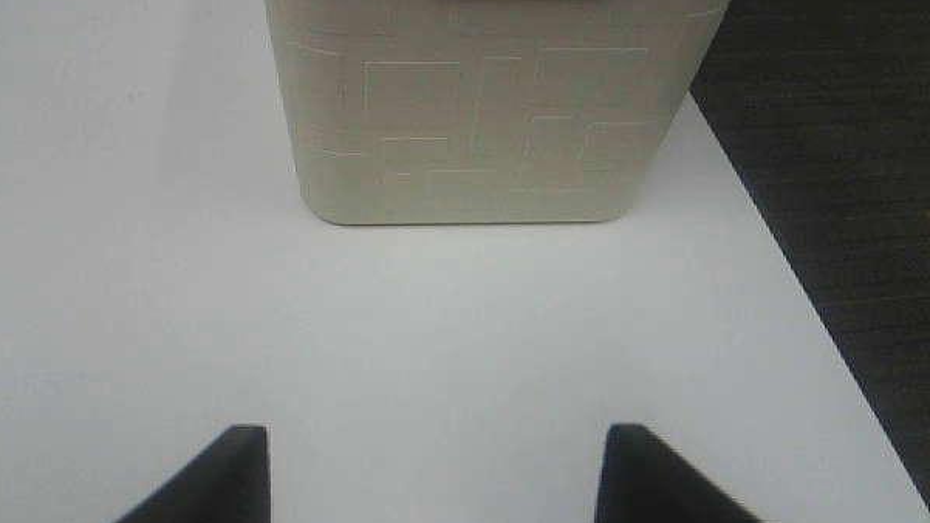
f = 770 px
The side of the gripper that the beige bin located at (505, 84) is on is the right.
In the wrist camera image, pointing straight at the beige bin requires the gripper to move up.
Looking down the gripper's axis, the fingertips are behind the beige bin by 0.253 metres.
